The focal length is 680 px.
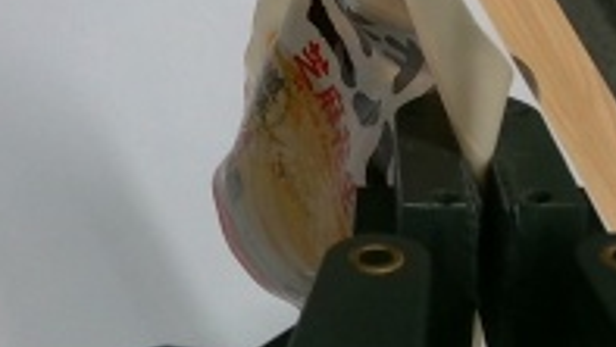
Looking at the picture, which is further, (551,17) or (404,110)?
(551,17)

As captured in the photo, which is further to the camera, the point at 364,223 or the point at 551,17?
the point at 551,17

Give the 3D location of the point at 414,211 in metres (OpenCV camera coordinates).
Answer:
(0.012, 0.004, 0.077)

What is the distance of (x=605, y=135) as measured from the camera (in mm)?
470

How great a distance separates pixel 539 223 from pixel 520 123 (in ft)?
0.079

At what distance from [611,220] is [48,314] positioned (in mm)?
348

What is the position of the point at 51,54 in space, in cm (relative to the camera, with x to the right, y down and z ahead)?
(-12.1, -5.8, 33.9)

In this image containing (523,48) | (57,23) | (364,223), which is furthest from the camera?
(523,48)

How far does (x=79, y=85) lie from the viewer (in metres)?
0.340

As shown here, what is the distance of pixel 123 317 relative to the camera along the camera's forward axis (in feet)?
1.050

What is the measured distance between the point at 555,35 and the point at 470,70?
434mm

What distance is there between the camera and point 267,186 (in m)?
0.160

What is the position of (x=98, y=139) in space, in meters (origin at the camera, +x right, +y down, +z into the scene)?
(-0.097, -0.017, 0.336)

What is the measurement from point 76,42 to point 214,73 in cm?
6.7

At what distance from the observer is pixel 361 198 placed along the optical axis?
0.089 meters

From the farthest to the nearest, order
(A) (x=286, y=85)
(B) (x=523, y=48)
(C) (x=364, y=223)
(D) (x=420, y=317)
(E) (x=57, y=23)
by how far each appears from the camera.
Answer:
(B) (x=523, y=48)
(E) (x=57, y=23)
(A) (x=286, y=85)
(C) (x=364, y=223)
(D) (x=420, y=317)

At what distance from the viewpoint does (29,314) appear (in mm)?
309

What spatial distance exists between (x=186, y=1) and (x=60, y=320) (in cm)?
16.8

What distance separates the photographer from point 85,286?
31.8 cm

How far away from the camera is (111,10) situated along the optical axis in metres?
0.354

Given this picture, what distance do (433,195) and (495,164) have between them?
0.038 feet

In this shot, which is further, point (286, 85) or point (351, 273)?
point (286, 85)

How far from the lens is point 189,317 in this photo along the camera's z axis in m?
0.329
